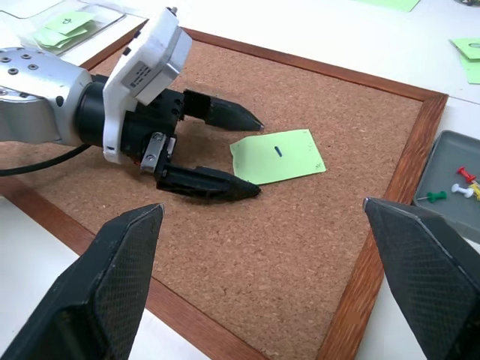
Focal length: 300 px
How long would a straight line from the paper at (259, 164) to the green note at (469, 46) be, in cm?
30.6 cm
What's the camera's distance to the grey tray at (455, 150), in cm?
24.8 cm
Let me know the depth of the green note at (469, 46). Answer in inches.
13.5 in
